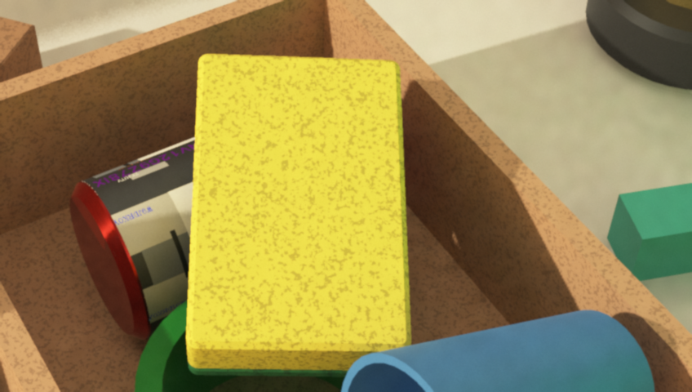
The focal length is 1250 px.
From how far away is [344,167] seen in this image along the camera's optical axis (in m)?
0.44

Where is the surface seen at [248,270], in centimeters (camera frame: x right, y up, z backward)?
(-3.2, -2.5, -41.5)

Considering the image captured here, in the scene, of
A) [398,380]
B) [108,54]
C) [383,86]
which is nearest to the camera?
[398,380]

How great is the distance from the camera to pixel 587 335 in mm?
401

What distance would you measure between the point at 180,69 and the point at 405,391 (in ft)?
0.62

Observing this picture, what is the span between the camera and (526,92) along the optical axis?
0.61 m

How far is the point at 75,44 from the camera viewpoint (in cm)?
62.6

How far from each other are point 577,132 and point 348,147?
18.9 cm

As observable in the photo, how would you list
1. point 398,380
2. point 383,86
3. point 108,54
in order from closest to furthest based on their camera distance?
1. point 398,380
2. point 383,86
3. point 108,54

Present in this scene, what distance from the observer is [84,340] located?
0.50 meters

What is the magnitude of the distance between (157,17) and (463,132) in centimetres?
22.3

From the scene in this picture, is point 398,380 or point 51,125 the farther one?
point 51,125

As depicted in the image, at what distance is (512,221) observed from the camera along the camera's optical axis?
477 mm

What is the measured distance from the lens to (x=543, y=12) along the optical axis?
0.65 m

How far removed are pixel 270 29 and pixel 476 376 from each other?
22.7cm

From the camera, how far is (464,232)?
51.5 cm

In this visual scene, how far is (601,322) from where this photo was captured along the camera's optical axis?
1.343 ft

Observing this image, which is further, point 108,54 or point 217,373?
point 108,54

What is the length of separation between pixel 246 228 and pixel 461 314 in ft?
0.42

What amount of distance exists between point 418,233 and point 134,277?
0.460 feet

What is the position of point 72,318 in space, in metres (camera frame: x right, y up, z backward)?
(-0.111, -0.049, -0.506)

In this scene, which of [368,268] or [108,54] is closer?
[368,268]

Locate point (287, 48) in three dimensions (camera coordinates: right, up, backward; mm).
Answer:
(-26, 66, -556)
